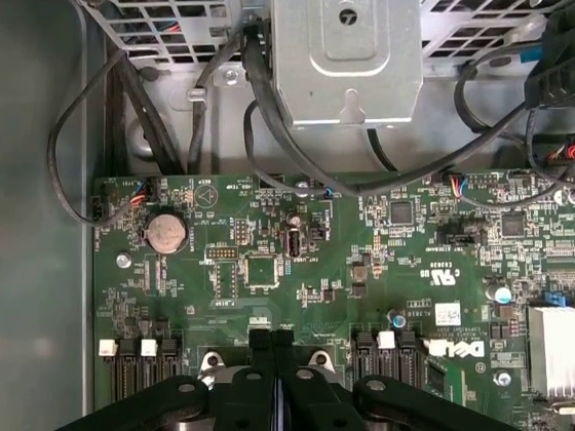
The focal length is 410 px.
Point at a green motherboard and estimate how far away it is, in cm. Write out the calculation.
Position in the image: (217, 257)
Edges: (94, 283), (531, 305)
Size in pixels = √((531 - 94)² + (305 - 283)²) = 438 px
Physical size ≈ 22.8 cm
Depth = focal length · physical size / size in pixels = 410 · 22.8 / 438 = 21.3 cm
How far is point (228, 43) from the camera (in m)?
0.193
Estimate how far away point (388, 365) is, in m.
0.203
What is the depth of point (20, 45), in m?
0.156
